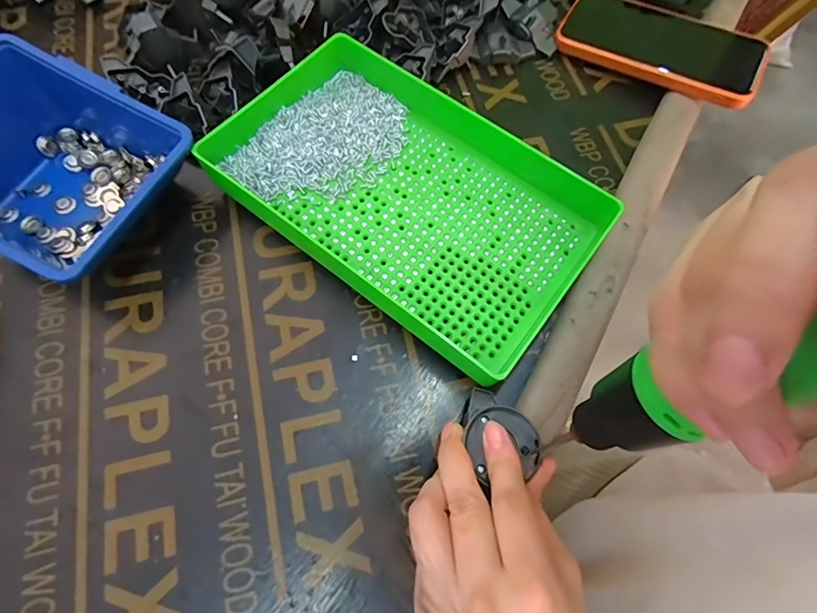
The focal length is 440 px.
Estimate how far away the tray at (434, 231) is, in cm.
29.9
